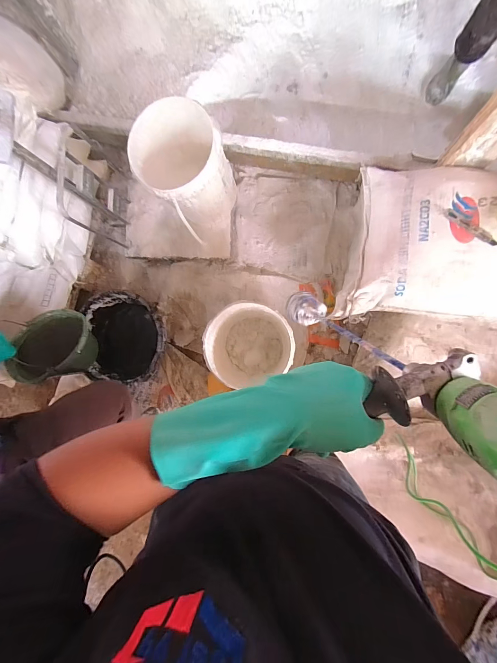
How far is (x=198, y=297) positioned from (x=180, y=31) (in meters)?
1.164

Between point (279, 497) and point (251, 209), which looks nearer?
point (279, 497)

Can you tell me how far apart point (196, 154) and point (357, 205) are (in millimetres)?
658

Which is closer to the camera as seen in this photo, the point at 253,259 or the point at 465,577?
the point at 465,577

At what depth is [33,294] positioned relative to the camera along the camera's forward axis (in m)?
1.199

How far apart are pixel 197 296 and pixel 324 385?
1.211m

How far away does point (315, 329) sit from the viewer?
1336 mm

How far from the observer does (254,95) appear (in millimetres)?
1468

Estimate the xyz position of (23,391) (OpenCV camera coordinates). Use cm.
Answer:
(-115.2, 30.7, 152.2)

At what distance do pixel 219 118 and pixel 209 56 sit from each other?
0.246m

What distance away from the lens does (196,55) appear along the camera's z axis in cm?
135.5

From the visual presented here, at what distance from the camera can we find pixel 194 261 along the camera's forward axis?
4.621 ft

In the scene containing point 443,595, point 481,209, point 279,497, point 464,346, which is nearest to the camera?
point 279,497

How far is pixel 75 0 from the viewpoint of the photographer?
117.7cm

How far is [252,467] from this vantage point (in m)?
0.261

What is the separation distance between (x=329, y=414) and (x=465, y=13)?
1.978 metres

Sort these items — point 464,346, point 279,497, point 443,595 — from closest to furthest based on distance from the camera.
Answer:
point 279,497
point 464,346
point 443,595

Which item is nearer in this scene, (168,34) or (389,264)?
(389,264)

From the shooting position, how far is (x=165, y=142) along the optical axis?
1068mm

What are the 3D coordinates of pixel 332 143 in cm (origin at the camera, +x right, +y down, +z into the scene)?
(39.7, -88.4, 139.7)

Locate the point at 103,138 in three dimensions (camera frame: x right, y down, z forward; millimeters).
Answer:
(-644, -858, 1319)

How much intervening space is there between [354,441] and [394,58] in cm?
184.5

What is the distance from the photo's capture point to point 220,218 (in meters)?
1.293
